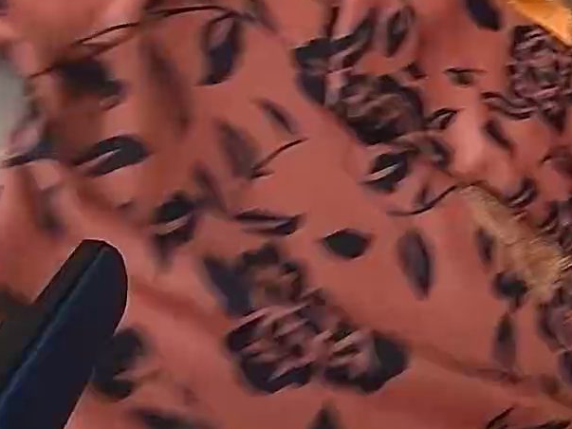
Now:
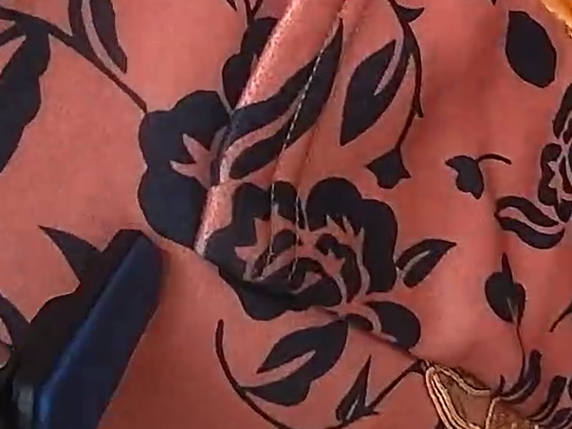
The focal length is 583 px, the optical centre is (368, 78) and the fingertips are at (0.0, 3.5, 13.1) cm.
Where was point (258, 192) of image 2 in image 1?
[351, 76]
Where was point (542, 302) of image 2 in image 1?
[526, 150]
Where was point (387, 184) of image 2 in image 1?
[414, 78]
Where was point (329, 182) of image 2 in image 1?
[384, 77]
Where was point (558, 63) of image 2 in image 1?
[501, 16]
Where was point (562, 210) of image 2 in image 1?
[528, 101]
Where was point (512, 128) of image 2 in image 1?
[481, 54]
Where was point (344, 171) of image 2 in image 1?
[391, 71]
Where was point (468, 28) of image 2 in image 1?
[440, 0]
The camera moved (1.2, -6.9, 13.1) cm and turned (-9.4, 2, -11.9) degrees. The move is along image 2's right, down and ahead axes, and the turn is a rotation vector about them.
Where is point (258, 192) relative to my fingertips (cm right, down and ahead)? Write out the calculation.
Match in image 1: (351, 76)
Lens distortion: small
Corrected for the turn = (351, 76) rotated by (9.4, -2, 11.9) degrees = (341, -26)
Disparity in y = -26 - 192 = -218 px
Pixels from centre = -26 - 78 = -104 px
Depth = (focal length * move down - pixels from centre * move ahead) / disparity = (583 * (-6.9) - (-104) * 13.1) / (-218) = (-4022.7 - (-1362.4)) / (-218) = -2660.3 / (-218) = 12.2 cm
Right of the camera = (x - centre x) * depth / focal length = (258 - 368) * 12.2 / 583 = -2.3 cm
Down from the camera = (y - centre y) * depth / focal length = (192 - 78) * 12.2 / 583 = 2.4 cm
From the fingertips = (right, down, depth) - fingertips = (-2.3, 2.4, 12.2) - (0.0, 3.5, 13.1) = (-2.3, -1.1, -0.9) cm
Between the fingers? maybe
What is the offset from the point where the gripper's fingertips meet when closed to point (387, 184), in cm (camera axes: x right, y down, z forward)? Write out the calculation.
Match in image 1: (414, 78)
Lens distortion: small
Corrected for the turn = (414, 78) rotated by (9.4, -2, 11.9) degrees = (403, -10)
Disparity in y = -10 - 184 = -194 px
Pixels from centre = -10 - 78 = -88 px
Depth = (focal length * move down - pixels from centre * move ahead) / disparity = (583 * (-6.9) - (-88) * 13.1) / (-194) = (-4022.7 - (-1152.8)) / (-194) = -2869.9 / (-194) = 14.8 cm
Right of the camera = (x - centre x) * depth / focal length = (387 - 368) * 14.8 / 583 = 0.5 cm
Down from the camera = (y - centre y) * depth / focal length = (184 - 78) * 14.8 / 583 = 2.7 cm
From the fingertips = (right, down, depth) - fingertips = (0.5, 2.7, 14.8) - (0.0, 3.5, 13.1) = (0.5, -0.8, 1.7) cm
Between the fingers? no
